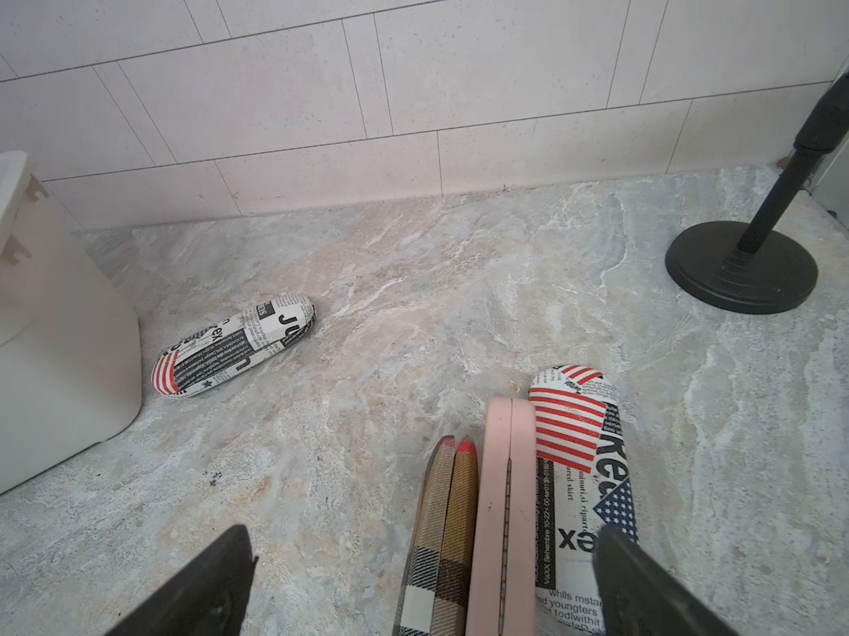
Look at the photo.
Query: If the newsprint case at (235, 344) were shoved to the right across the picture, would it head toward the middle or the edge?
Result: the middle
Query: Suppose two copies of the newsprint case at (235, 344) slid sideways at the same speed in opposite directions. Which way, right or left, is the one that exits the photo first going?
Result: left
